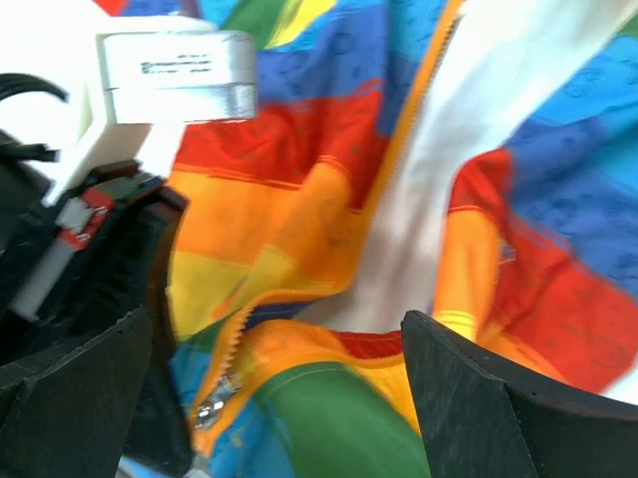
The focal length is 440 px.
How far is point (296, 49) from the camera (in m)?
0.299
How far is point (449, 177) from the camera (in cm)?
28.5
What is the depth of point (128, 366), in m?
0.129
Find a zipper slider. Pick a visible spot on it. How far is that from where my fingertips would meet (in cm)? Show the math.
Where the fingertips would meet: pixel (275, 319), depth ≈ 14.9 cm
Zipper slider: pixel (211, 406), depth ≈ 18.7 cm
Forward = object depth − fingertip depth = 18.7 − 14.9 = 3.8 cm
Right of the fingertips ≈ -2.9 cm
Down from the fingertips ≈ 4.2 cm
Straight-line distance = √(forward² + right² + down²) = √(3.8² + (-2.9)² + 4.2²) = 6.4 cm
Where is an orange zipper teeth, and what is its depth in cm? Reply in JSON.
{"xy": [449, 21], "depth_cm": 28.3}
